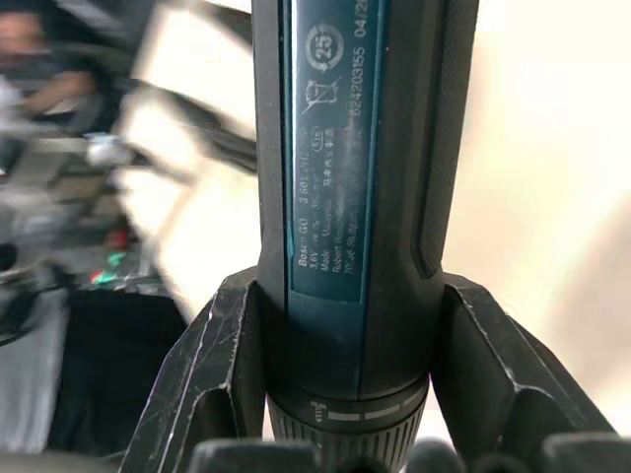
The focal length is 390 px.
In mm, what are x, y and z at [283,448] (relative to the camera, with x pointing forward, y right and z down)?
(45, -4, 25)

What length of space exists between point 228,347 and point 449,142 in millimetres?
47

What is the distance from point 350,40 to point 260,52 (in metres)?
0.015

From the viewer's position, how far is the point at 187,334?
0.213 feet

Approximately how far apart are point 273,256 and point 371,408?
35 millimetres

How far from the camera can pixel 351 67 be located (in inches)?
2.21

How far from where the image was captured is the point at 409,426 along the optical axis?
8.0 cm

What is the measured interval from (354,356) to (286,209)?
29mm

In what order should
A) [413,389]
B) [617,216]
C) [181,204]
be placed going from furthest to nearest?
[181,204], [617,216], [413,389]

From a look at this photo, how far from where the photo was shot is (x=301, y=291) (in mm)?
67

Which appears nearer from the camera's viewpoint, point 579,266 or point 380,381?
point 380,381

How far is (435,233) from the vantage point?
64 mm

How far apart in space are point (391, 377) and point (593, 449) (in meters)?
0.032

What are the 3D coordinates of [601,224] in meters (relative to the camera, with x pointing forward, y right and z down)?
(0.138, 0.102, -0.003)

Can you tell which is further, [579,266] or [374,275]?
[579,266]

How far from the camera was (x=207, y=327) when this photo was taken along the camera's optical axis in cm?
6.5

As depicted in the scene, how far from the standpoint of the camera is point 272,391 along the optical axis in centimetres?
8.1

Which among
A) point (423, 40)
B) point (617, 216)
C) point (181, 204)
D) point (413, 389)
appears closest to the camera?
point (423, 40)

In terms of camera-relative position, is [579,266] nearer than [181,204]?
Yes

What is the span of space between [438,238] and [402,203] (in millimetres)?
10

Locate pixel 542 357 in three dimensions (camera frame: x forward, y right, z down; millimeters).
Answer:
(60, 35, 19)

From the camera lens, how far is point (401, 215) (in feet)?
0.200

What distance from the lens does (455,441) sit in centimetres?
7.2
